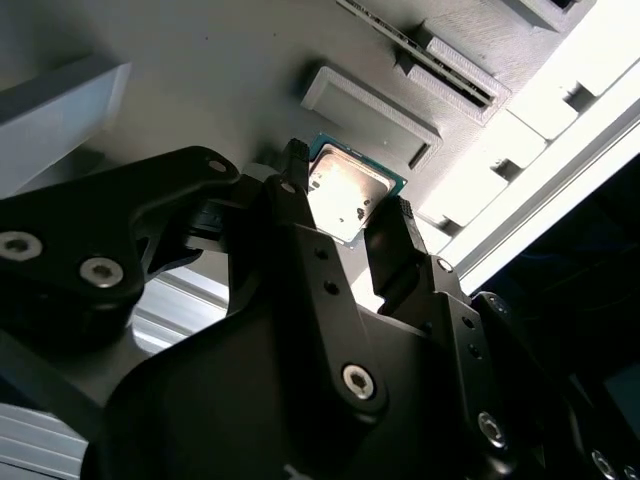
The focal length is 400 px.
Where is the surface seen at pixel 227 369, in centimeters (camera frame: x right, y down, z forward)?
(-1.5, 2.2, 6.5)

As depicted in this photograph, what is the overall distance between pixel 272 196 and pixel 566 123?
0.145 metres

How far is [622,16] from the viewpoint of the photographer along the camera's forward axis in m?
0.150

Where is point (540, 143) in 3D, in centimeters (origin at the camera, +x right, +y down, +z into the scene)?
(10.2, -4.3, 18.0)

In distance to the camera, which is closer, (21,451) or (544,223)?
(544,223)

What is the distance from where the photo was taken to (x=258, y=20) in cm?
14.9

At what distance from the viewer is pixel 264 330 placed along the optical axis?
0.076m

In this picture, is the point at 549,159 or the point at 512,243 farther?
the point at 512,243

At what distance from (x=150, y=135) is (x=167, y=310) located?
0.123 meters

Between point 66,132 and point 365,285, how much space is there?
0.537 feet

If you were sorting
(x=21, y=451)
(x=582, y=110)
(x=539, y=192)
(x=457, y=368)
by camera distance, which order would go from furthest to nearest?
(x=21, y=451) → (x=539, y=192) → (x=582, y=110) → (x=457, y=368)

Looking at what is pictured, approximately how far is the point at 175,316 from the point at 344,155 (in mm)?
173

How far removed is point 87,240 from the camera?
70mm

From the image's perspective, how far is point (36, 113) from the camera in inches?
4.57

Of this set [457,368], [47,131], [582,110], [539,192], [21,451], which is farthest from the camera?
[21,451]

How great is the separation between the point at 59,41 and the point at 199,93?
0.186ft

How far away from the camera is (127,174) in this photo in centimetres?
9.1

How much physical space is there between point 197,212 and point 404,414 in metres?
0.071

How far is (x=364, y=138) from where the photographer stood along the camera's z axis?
0.164 m

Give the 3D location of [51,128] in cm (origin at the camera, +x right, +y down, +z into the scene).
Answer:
(-8.7, -3.6, 12.8)

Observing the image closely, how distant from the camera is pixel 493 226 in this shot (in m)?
0.206

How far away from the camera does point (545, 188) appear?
192mm

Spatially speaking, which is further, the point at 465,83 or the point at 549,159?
the point at 549,159
